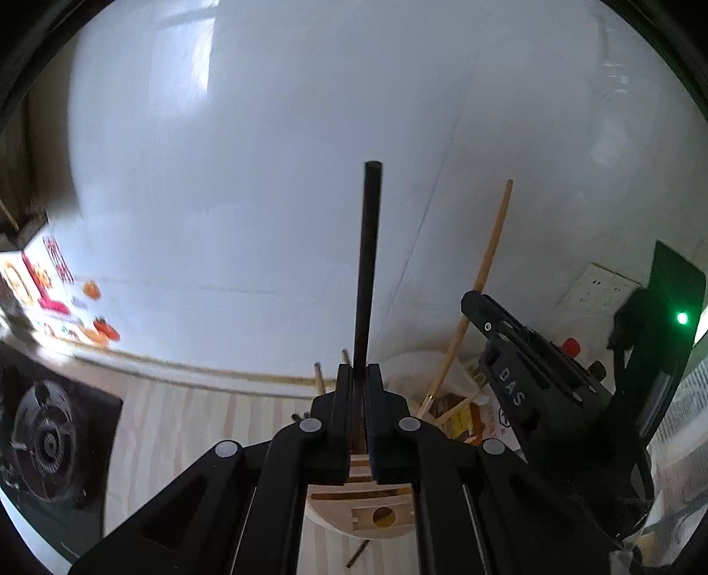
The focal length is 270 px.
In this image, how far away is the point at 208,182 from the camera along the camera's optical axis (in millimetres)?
166

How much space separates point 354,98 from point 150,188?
0.562 ft

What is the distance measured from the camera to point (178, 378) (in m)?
0.35

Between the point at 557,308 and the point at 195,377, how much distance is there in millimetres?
539

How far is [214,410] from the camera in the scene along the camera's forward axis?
1.170 feet

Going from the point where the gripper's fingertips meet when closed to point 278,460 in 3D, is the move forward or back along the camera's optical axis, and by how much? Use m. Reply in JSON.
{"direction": "back", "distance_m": 0.078}

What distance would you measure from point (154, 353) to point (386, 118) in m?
0.43

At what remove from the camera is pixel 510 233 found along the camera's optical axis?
0.700 feet

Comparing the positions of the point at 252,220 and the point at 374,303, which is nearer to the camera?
the point at 252,220

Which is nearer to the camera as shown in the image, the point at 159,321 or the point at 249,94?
the point at 249,94

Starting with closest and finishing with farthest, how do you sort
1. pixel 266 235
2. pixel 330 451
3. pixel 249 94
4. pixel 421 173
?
pixel 330 451
pixel 249 94
pixel 421 173
pixel 266 235

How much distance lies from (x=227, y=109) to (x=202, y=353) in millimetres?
306

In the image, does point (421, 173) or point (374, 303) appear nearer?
point (421, 173)

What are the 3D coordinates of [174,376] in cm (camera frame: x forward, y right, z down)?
(35.2, -29.5, 12.3)

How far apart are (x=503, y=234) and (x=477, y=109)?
116mm

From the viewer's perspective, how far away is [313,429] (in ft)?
0.22

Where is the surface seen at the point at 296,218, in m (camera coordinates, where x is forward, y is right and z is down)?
(0.197, -0.047, -0.062)

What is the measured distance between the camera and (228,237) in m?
0.20

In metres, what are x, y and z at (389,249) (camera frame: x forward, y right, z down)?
(0.224, 0.027, -0.042)

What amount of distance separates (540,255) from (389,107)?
0.21 meters

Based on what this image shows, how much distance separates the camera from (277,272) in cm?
23.5

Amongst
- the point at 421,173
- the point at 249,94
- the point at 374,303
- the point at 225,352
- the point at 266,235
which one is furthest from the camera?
the point at 225,352

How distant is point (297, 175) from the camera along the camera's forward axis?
0.565 ft

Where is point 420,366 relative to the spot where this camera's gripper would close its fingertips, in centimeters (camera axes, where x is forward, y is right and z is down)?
(18.2, 7.5, 4.6)

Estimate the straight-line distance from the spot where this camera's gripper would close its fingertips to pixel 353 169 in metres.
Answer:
0.13

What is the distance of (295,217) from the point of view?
0.20 meters

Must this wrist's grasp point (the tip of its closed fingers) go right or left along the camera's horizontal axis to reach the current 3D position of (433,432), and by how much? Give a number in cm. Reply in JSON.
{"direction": "right", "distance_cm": 2.1}
